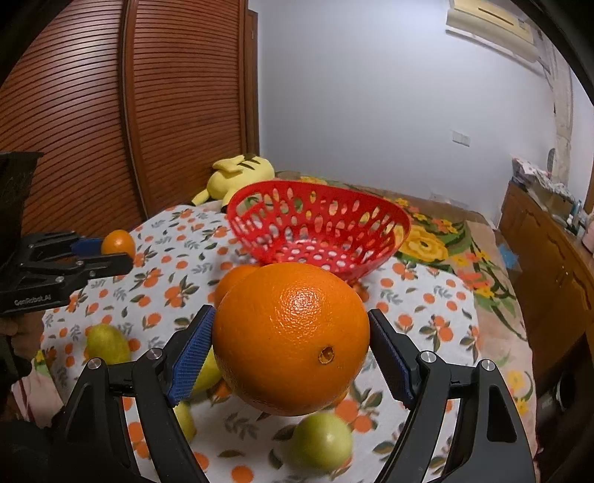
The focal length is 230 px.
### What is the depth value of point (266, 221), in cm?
37.2 cm from the camera.

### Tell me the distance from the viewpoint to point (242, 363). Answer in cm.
Estimated at 7.9 cm.

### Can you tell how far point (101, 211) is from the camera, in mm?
Roughly 638 mm from the viewpoint.

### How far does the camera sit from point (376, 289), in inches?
Depth: 12.4 in.

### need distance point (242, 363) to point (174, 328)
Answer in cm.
Close to 22.4 cm.

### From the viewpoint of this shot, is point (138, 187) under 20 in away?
No

